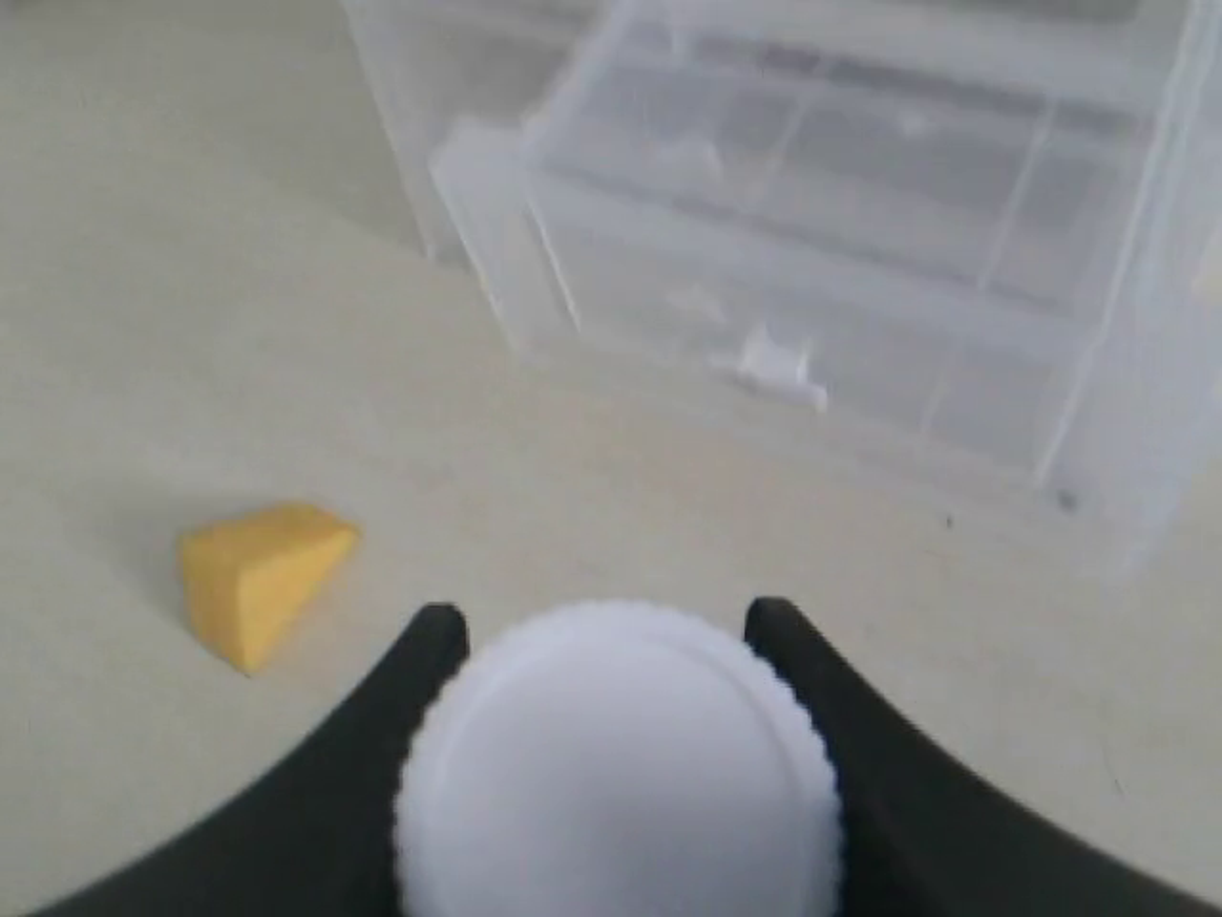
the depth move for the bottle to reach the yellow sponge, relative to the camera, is farther
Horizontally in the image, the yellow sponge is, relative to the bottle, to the left.
